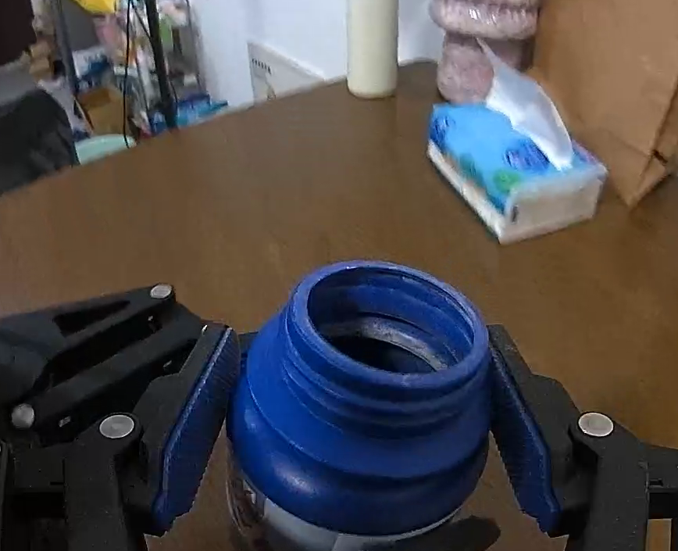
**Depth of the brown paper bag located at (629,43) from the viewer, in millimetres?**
roughly 337 millimetres

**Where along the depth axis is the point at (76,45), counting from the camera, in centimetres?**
roughly 208.6 centimetres

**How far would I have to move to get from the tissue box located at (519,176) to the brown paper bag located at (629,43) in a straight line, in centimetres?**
roughly 18.4 centimetres

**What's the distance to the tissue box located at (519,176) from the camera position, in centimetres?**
roughly 32.7 centimetres

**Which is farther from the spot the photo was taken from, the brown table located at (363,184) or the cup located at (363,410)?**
the brown table

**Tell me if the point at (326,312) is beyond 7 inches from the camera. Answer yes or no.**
no

